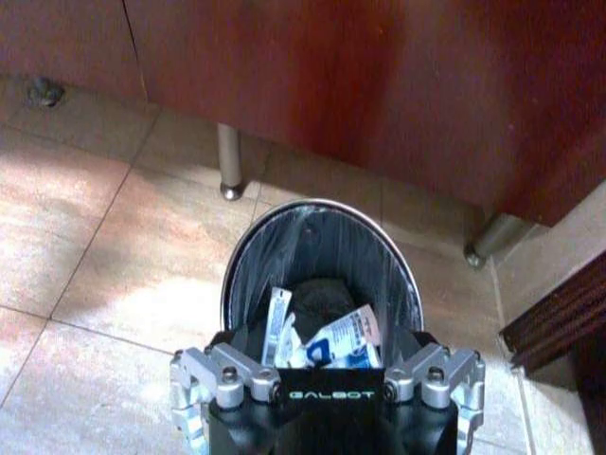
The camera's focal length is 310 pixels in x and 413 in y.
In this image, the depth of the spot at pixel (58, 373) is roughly 50 centimeters.
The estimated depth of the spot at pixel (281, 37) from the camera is 43 centimeters.
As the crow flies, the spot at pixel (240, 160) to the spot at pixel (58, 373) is 42 centimeters.
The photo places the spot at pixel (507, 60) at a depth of 41 centimeters.
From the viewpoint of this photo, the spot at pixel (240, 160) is 67 centimeters away.
